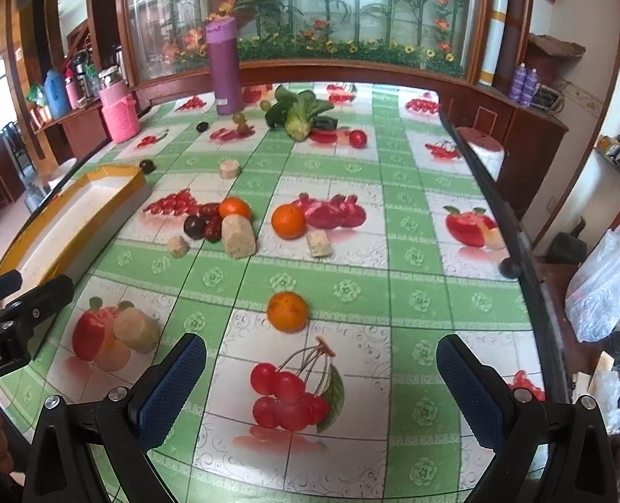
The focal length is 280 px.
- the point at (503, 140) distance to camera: 1046 millimetres
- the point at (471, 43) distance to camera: 871 millimetres
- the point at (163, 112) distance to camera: 602 millimetres
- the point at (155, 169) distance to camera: 394 millimetres
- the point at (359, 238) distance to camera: 284 millimetres
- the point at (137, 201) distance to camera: 319 millimetres
